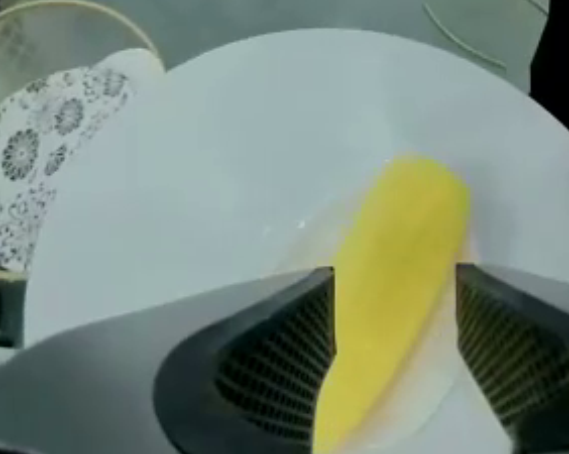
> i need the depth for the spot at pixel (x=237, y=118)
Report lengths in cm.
about 24.1 cm
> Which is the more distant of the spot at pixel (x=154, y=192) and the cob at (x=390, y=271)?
the spot at pixel (x=154, y=192)
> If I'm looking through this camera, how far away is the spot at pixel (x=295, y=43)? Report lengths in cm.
about 22.6 cm
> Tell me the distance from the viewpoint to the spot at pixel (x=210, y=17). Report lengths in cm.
about 135.0 cm
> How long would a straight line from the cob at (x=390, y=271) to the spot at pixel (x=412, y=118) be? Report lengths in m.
about 0.105 m
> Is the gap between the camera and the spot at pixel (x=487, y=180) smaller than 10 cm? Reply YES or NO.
NO
